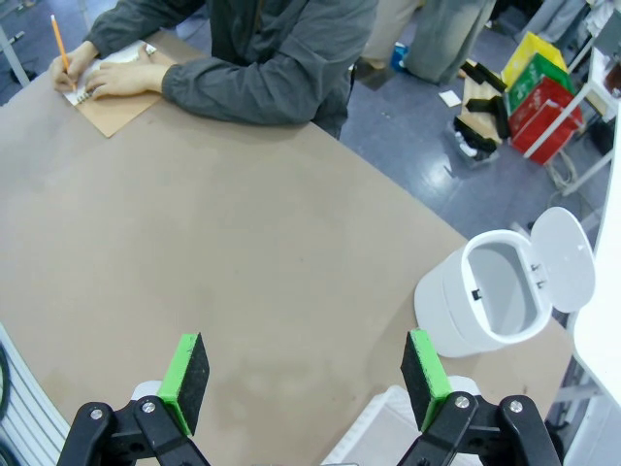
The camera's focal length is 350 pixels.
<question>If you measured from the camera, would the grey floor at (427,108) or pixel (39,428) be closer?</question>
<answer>Pixel (39,428).</answer>
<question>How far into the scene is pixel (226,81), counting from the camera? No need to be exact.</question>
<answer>0.50 metres.</answer>
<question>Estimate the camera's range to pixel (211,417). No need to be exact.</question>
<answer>0.38 metres.</answer>
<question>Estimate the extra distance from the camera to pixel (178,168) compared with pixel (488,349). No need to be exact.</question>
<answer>0.15 metres.</answer>
